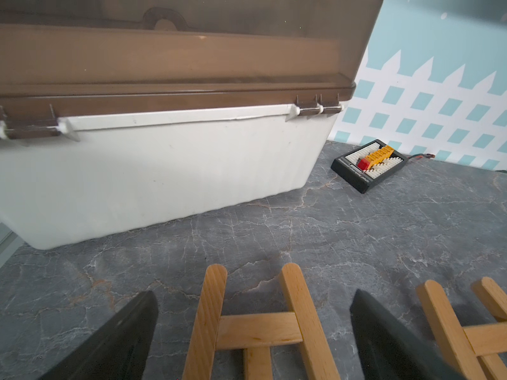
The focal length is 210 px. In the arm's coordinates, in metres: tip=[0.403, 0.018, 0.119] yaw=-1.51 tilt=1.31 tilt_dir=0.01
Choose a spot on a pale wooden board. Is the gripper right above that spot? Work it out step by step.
Pale wooden board: pixel (252, 330)
Spot straight below the gripper: (234, 351)
Gap right in the picture ≈ 0.013 m
Gap up in the picture ≈ 0.012 m
Picture right, in the arm's axes = (cos(yaw), sin(yaw)) = (cos(-1.51), sin(-1.51)) = (0.061, -0.998)
Picture up, in the arm's axes = (-sin(yaw), cos(yaw)) = (0.998, 0.061)
Move = gap right × picture right + gap up × picture up = 0.013 × (0.061, -0.998) + 0.012 × (0.998, 0.061) = (0.013, -0.012) m
Goal = tip + move = (0.403, 0.018) + (0.013, -0.012) = (0.416, 0.006) m
Length of the move = √(0.013² + (-0.012)²) = 0.018 m
Lined up (within 0.02 m)? 0.018 < 0.02, so yes
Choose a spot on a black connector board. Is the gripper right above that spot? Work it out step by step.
Black connector board: pixel (360, 178)
Spot straight below the gripper: (234, 351)
Gap right in the picture ≈ 0.180 m
Gap up in the picture ≈ 0.207 m
Picture right, in the arm's axes = (cos(yaw), sin(yaw)) = (cos(-1.51), sin(-1.51)) = (0.061, -0.998)
Picture up, in the arm's axes = (-sin(yaw), cos(yaw)) = (0.998, 0.061)
Move = gap right × picture right + gap up × picture up = 0.180 × (0.061, -0.998) + 0.207 × (0.998, 0.061) = (0.218, -0.167) m
Goal = tip + move = (0.403, 0.018) + (0.218, -0.167) = (0.621, -0.149) m
Length of the move = √(0.218² + (-0.167)²) = 0.275 m
Lined up (within 0.02 m)? 0.275 ≥ 0.02, so no
